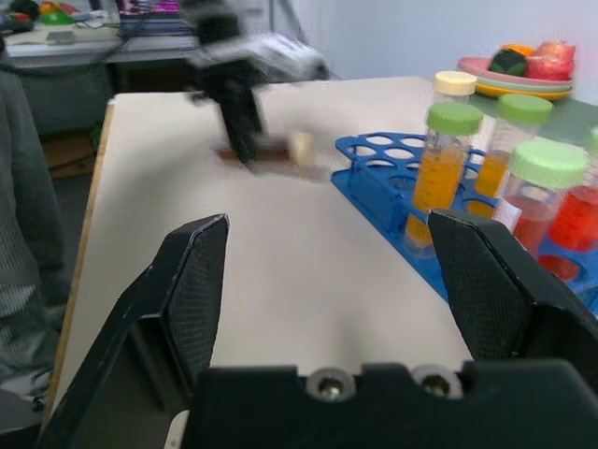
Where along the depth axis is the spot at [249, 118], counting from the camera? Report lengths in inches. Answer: Approx. 11.4 inches.
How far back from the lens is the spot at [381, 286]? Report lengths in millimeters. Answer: Approx. 263 millimeters.
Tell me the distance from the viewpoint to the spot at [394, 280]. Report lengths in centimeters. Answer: Approx. 27.0 centimeters.
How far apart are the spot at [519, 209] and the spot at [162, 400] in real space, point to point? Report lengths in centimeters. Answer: Approx. 19.7 centimeters.
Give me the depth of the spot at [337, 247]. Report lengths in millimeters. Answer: Approx. 298 millimeters.
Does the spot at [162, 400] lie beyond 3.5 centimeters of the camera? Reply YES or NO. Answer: YES.
